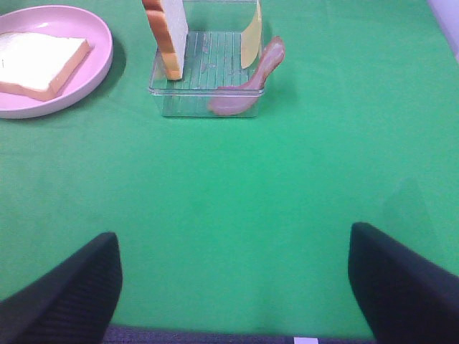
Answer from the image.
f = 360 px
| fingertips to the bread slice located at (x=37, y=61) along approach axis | 37 centimetres |
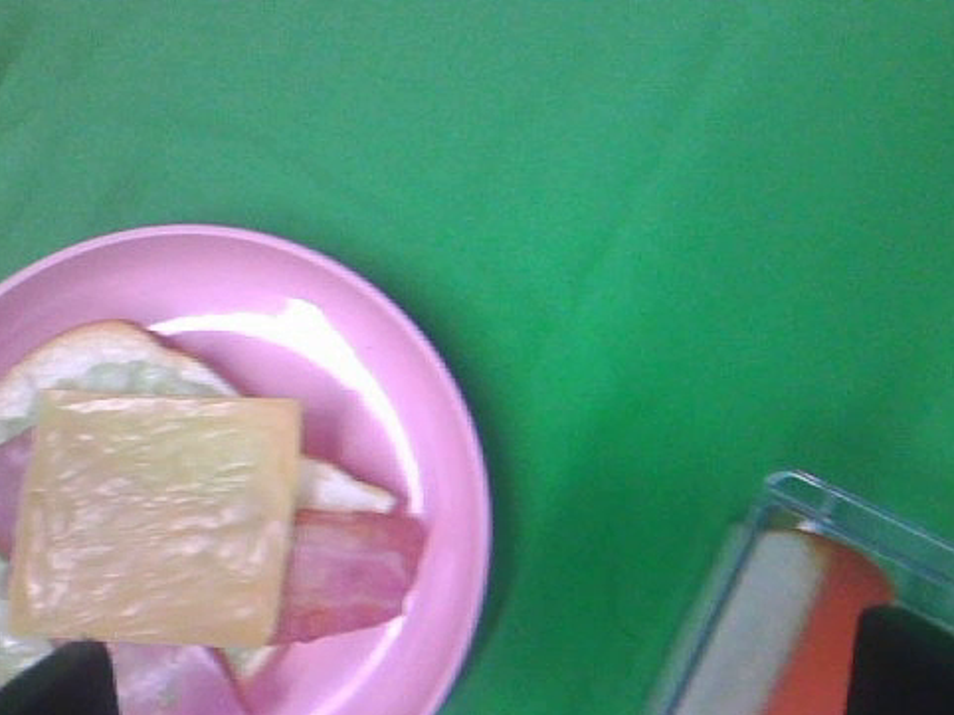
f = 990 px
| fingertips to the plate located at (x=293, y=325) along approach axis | 25 centimetres |
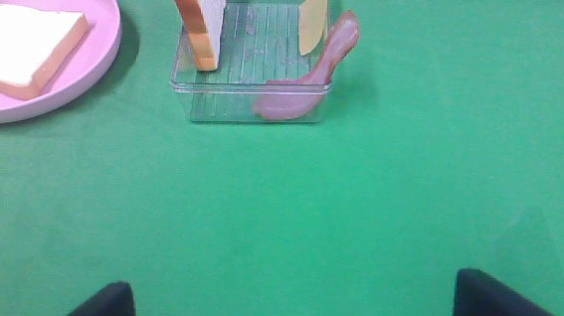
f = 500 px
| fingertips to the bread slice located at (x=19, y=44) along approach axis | 37 centimetres |
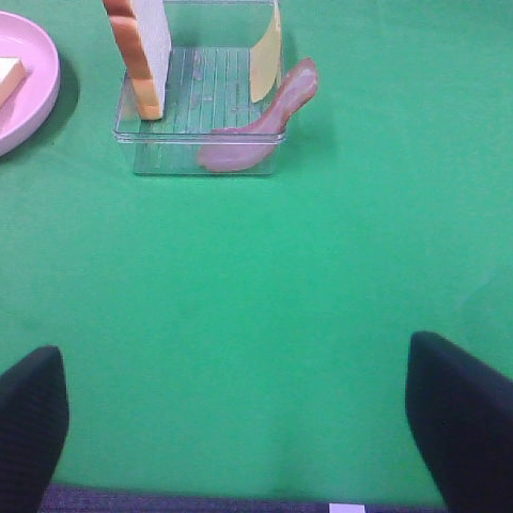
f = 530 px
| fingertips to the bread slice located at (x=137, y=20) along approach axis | 33 centimetres |
